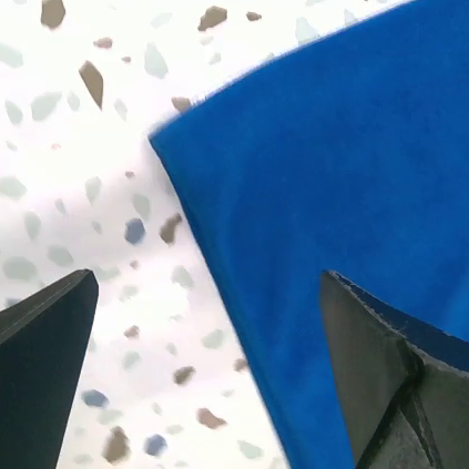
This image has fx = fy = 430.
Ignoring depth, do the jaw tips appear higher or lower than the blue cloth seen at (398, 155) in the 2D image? lower
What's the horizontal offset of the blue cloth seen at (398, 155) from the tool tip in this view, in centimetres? right 11.1 cm
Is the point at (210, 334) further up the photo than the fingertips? no
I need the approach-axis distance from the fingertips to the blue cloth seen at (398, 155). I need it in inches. approx. 4.5 in
